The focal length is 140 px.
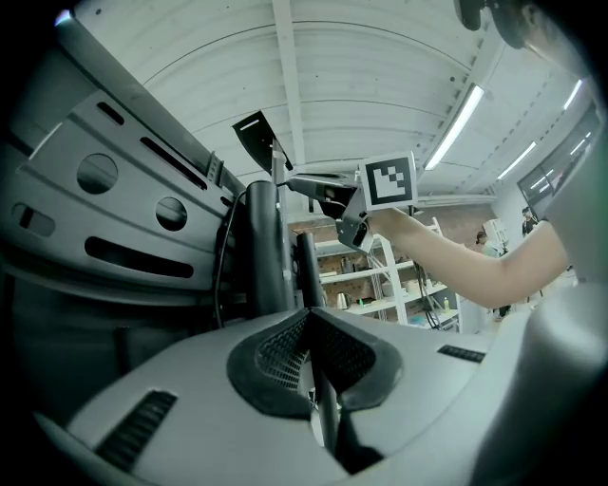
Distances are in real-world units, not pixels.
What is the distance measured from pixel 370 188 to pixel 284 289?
15.6cm

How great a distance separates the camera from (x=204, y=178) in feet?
0.440

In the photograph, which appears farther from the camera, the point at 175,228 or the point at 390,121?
the point at 390,121

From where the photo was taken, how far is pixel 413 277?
7.068 ft

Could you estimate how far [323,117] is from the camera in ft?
4.045

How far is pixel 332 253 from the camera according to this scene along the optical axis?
235.9 centimetres

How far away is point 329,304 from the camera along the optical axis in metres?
2.045

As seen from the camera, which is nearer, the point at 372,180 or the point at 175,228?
the point at 175,228

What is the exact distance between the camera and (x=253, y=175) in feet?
6.030

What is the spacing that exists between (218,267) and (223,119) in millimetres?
1691

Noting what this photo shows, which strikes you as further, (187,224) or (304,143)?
(304,143)

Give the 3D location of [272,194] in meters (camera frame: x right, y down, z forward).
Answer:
(-0.046, -0.062, 0.188)

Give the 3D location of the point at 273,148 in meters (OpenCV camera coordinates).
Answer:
(-0.094, -0.265, 0.372)

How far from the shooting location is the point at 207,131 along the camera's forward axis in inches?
44.02

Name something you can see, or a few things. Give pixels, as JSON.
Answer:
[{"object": "thin black cable", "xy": [220, 258]}]

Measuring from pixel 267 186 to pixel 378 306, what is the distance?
6.034ft

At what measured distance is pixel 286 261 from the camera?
6.63 inches

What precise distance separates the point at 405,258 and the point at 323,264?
1253 mm
